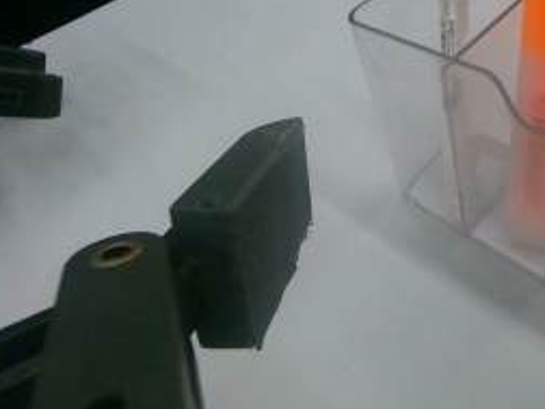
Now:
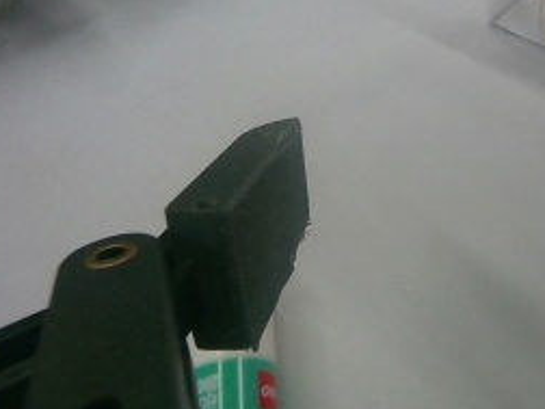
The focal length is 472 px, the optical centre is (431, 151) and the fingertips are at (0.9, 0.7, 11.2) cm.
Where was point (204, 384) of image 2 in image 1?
out of view
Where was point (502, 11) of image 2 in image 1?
[415, 178]
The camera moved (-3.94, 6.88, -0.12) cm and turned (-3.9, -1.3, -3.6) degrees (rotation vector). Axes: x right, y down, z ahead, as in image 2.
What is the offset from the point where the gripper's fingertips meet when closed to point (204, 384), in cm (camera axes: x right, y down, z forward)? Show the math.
Match in image 1: out of view, so can't triangulate
Depth: about 11.5 cm
Right of the camera = (x - centre x) * depth / focal length = (204 - 431) * 11.5 / 472 = -5.5 cm
Down from the camera = (y - centre y) * depth / focal length = (384 - 151) * 11.5 / 472 = 5.7 cm
Offset = (right, down, depth) - fingertips = (-5.5, 5.7, 11.5) - (0.9, 0.7, 11.2) = (-6.4, 5.0, 0.3) cm
Would closing now pinch that exact spot? no
